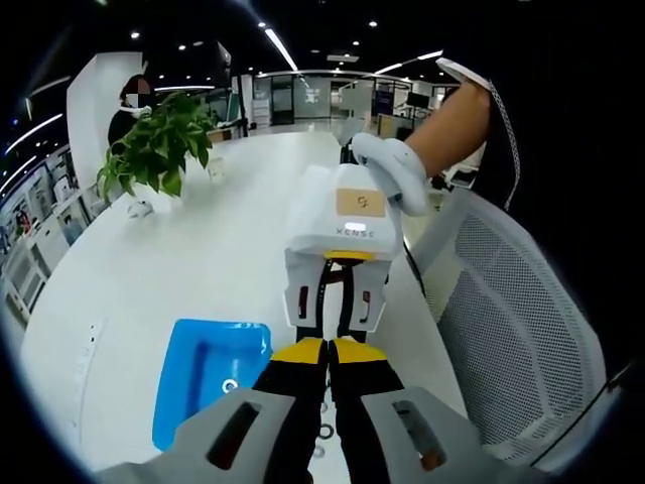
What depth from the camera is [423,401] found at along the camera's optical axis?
45mm

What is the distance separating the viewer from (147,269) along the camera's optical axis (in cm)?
32.5

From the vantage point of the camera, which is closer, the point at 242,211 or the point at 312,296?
the point at 312,296

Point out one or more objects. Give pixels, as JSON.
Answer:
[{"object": "mesh chair", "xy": [504, 301]}]

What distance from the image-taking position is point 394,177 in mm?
110

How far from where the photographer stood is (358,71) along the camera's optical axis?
15.489 feet

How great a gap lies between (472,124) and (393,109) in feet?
20.975

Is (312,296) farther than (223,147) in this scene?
No

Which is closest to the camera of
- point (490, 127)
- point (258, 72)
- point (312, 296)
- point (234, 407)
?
point (234, 407)

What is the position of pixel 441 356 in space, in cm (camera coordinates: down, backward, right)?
(14.7, -21.6, 15.0)

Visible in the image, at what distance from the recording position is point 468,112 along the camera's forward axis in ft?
0.642

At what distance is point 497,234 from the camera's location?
22.8 centimetres

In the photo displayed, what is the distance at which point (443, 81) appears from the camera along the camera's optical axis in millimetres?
3960

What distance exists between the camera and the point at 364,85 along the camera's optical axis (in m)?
4.975

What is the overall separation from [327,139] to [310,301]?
129.4 cm

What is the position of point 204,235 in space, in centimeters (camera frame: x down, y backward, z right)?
(-1.6, -42.0, -27.1)

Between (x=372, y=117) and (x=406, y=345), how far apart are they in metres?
6.545

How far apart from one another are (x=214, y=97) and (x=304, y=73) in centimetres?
274.3
